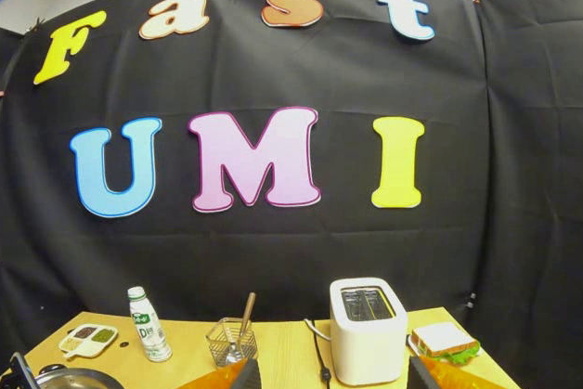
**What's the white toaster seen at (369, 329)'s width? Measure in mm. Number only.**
128

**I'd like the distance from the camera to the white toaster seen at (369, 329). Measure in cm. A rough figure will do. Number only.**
46

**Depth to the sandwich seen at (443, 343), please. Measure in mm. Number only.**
540

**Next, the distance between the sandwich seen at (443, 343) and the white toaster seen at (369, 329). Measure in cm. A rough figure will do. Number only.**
20

